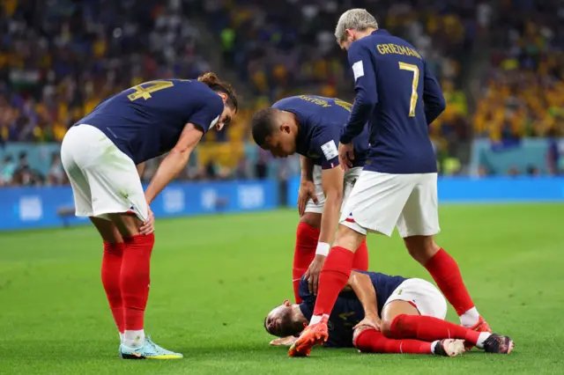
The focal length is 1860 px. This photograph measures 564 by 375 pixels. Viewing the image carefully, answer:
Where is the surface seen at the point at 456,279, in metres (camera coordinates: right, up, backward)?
(1.25, -0.66, -13.41)

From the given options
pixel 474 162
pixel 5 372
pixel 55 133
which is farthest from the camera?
pixel 474 162

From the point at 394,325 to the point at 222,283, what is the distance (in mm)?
10456

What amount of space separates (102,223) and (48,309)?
6156 mm

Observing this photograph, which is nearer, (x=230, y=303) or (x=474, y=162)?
(x=230, y=303)

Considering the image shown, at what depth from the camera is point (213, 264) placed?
88.9 feet

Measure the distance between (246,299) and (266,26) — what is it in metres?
59.2

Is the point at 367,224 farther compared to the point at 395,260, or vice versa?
the point at 395,260

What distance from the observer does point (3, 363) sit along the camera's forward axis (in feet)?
38.2

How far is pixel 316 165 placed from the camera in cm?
1518

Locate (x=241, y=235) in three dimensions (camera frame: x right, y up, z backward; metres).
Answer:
(-0.84, -0.99, -38.31)

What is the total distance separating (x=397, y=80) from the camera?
12.5 metres

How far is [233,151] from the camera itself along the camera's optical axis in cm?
6116

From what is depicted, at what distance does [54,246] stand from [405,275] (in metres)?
12.3

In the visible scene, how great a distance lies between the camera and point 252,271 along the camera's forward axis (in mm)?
25031

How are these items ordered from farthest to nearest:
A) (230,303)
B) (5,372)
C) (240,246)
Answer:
(240,246) → (230,303) → (5,372)

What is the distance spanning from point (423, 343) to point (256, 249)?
1993 cm

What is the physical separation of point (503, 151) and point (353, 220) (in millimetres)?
54913

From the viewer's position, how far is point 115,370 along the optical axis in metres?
11.0

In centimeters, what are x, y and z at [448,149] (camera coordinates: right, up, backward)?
(623, 143, -6944)

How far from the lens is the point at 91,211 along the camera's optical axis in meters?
12.2

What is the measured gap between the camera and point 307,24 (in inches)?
3115

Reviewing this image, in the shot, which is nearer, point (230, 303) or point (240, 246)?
point (230, 303)
